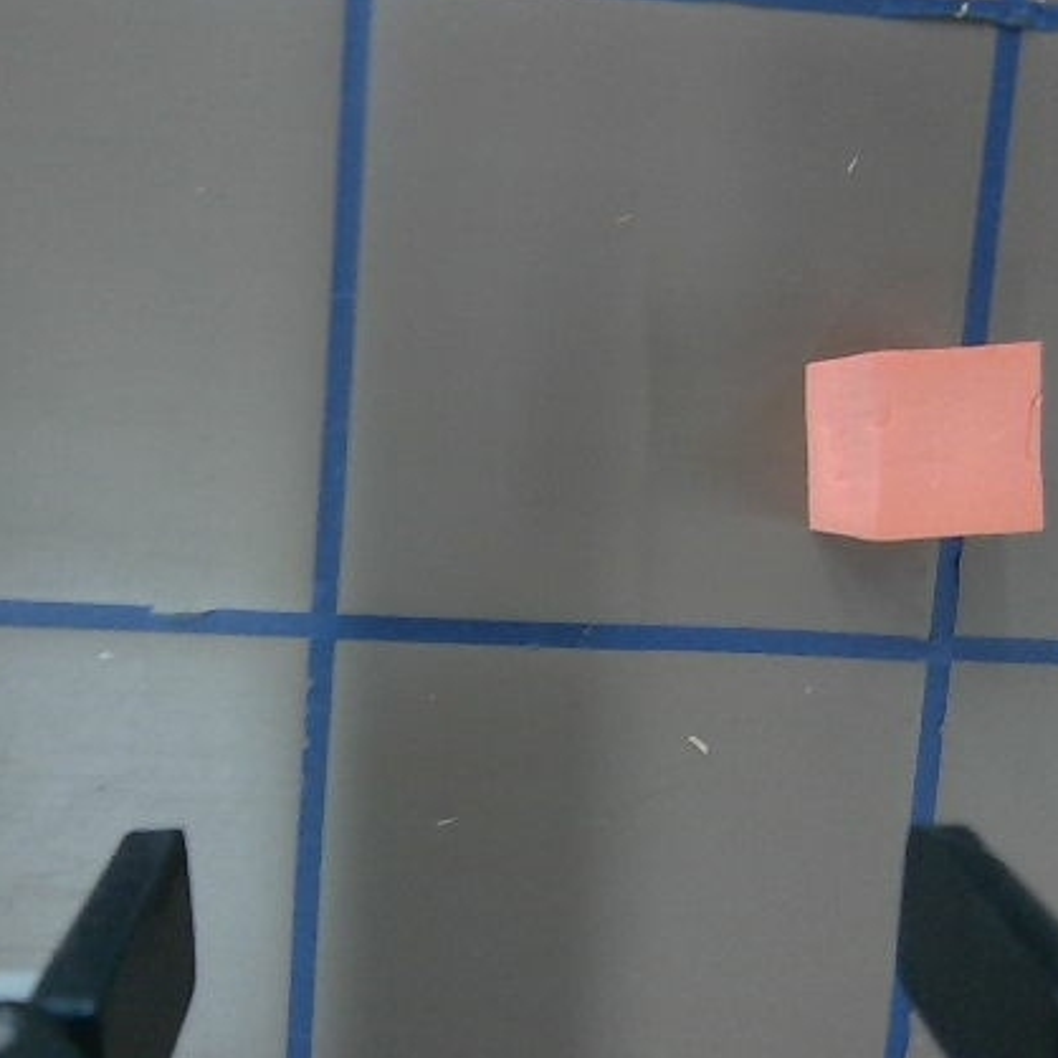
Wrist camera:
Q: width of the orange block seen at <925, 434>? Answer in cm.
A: 7.8 cm wide.
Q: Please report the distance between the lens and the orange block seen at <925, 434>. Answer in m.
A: It's about 0.390 m away.
